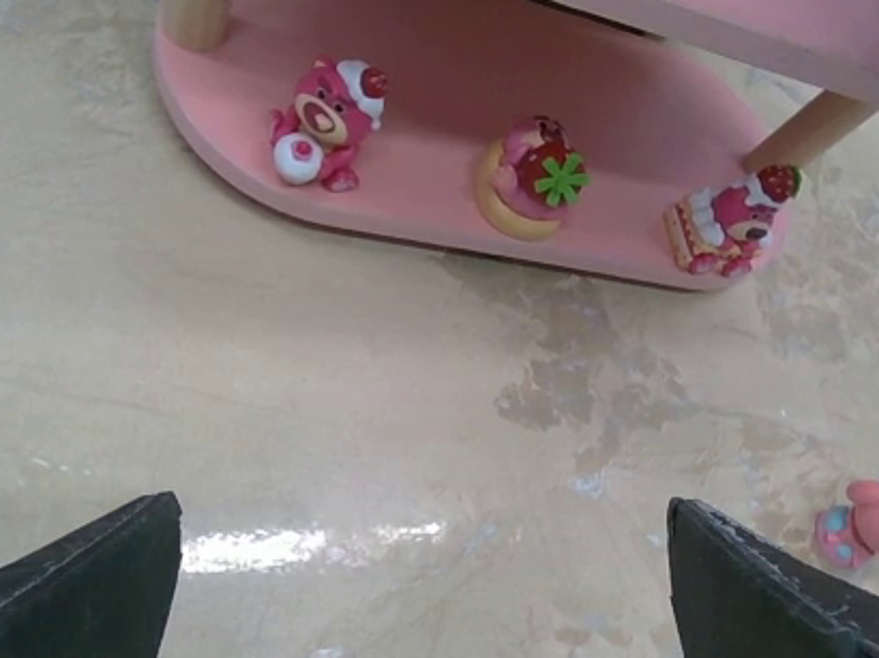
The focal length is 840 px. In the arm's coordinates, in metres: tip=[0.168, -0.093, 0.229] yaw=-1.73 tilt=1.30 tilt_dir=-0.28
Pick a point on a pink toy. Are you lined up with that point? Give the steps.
Pink toy: pixel (335, 108)
Where the gripper would land if it went straight down: (224, 655)
Offset right in the image ≈ 0.010 m
Offset up in the image ≈ 0.218 m
Image right, in the arm's axes = (cos(yaw), sin(yaw)) = (cos(-1.73), sin(-1.73)) = (-0.159, -0.987)
Image up, in the arm's axes = (-sin(yaw), cos(yaw)) = (0.987, -0.159)
Move = offset right × image right + offset up × image up = 0.010 × (-0.159, -0.987) + 0.218 × (0.987, -0.159) = (0.214, -0.045) m
New position = tip + move = (0.168, -0.093) + (0.214, -0.045) = (0.382, -0.138) m
Length of the move = √(0.214² + (-0.045)²) = 0.219 m
Lined up (within 0.02 m)? 0.219 ≥ 0.02, so no
